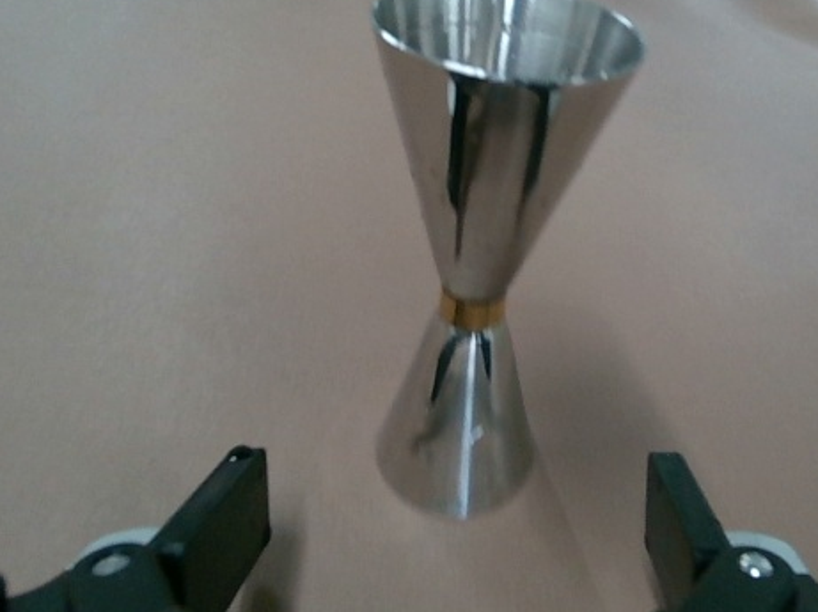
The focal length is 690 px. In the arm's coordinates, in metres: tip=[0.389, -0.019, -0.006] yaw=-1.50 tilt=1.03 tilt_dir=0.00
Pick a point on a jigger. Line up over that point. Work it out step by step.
Jigger: at (510, 89)
Where the gripper would land: (459, 468)
Gap right in the image ~ 0.003 m
Gap up in the image ~ -0.005 m, ignoring height (the point only appears above the landing spot because of the viewpoint)
Image right, in the arm's axes = (cos(yaw), sin(yaw)) = (cos(-1.50), sin(-1.50)) = (0.071, -0.997)
Image up, in the arm's axes = (-sin(yaw), cos(yaw)) = (0.997, 0.071)
Move = gap right * image right + gap up * image up = 0.003 * (0.071, -0.997) + (-0.005) * (0.997, 0.071) = (-0.005, -0.003) m
New position = tip + move = (0.389, -0.019) + (-0.005, -0.003) = (0.384, -0.022) m
Length of the move = sqrt((-0.005)**2 + (-0.003)**2) = 0.006 m
Lined up before moving (within 0.02 m)? 0.006 < 0.02, so yes
